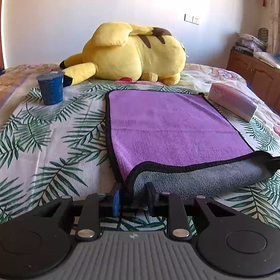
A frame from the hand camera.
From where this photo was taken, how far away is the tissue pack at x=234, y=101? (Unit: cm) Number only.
40.1
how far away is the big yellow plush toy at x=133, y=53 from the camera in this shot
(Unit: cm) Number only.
48.9
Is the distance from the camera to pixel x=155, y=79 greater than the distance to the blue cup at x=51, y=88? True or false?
true
